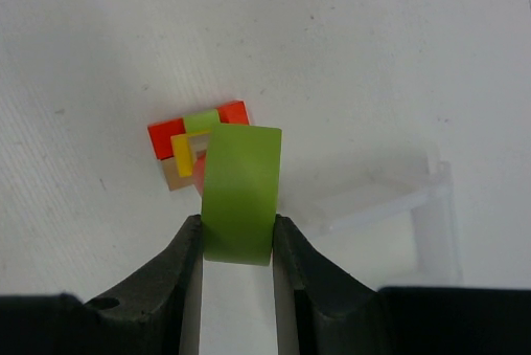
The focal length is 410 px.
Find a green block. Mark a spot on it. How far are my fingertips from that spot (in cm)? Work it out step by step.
Where the fingertips would meet: pixel (241, 215), depth ≈ 14.9 cm
Green block: pixel (239, 185), depth ≈ 13.8 cm
Forward = object depth - fingertip depth = 13.8 - 14.9 = -1.1 cm
Right of the fingertips ≈ -0.1 cm
Down from the fingertips ≈ -1.1 cm
Distance = sqrt(forward^2 + right^2 + down^2) = sqrt((-1.1)^2 + (-0.1)^2 + (-1.1)^2) = 1.6 cm
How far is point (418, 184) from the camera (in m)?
0.334
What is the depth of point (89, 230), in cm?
32.4
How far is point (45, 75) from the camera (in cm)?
29.9
